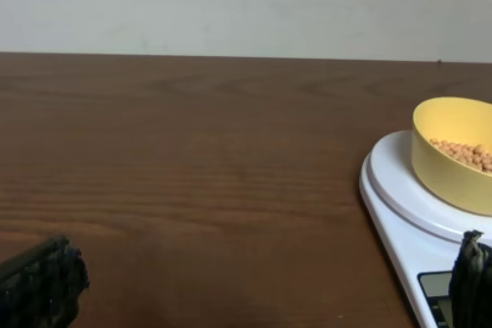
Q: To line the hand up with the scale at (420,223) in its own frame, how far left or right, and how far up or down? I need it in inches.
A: right by 4.4 in, then down by 5.0 in
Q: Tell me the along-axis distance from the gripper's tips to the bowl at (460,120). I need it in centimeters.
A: about 25.8 cm
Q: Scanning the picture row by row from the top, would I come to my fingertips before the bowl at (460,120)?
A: no
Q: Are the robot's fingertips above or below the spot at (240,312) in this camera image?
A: above
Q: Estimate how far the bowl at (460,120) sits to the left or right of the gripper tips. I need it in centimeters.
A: right by 17.4 cm
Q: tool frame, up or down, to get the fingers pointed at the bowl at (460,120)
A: down
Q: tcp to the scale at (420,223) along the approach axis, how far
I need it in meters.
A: about 0.165 m
